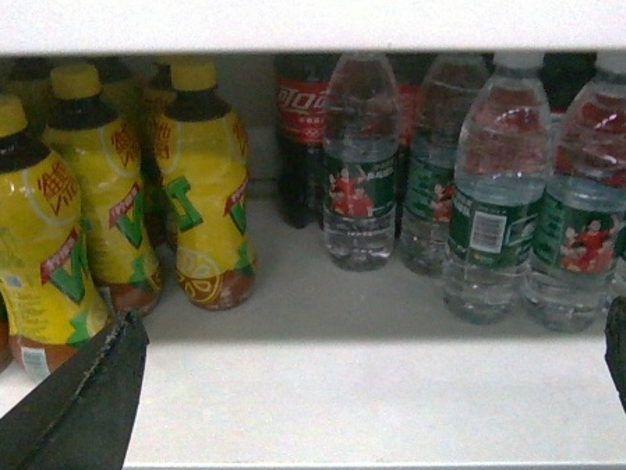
Input: I want to know how far pixel <505, 80> is from the camera.
Output: 36.3 centimeters
Input: closest to cam between the shelf at <324, 396> and pixel <110, 446>?
Output: Pixel <110, 446>
Input: Looking at this photo, is pixel <625, 131> or pixel <410, 41> farther from where the picture was taken?
Output: Pixel <625, 131>
Input: How far is pixel <163, 410> from me, looking through this camera?
Output: 38.7 centimeters
Input: I'd like to know the distance between pixel <98, 306> and the shelf at <324, 396>.
Output: 17.1 centimeters
Input: What's the z-distance of pixel <463, 285> from the camera?
Output: 43.9 centimeters
Input: Between pixel <505, 80> and pixel <463, 285>, what's the distance?
Output: 16.2 centimeters
Input: Tell me how far it is between pixel <163, 410> and pixel <110, 446>.
Output: 32.0 centimeters
